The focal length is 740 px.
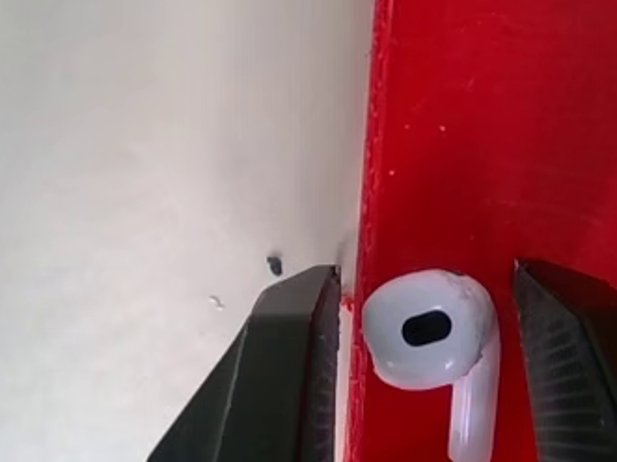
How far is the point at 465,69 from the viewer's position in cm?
9.7

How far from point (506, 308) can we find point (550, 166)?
0.021 m

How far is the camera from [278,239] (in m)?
0.111

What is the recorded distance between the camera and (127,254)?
0.113m

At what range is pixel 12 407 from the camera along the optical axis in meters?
0.119

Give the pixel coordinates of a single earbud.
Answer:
(435,334)

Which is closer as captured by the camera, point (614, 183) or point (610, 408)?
point (610, 408)

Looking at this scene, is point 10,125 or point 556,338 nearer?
point 556,338

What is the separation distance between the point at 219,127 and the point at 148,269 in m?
0.024

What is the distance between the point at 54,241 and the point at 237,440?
60mm

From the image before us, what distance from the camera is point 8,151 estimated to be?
0.110 metres

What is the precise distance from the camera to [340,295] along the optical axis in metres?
0.102

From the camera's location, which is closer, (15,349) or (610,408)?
(610,408)

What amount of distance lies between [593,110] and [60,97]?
75 millimetres

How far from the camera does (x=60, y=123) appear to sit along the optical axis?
4.30 inches

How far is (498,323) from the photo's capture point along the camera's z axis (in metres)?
0.104

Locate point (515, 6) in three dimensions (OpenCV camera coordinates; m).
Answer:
(0.028, -0.030, 0.095)

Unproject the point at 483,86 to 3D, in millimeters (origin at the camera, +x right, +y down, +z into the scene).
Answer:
(24, -20, 98)
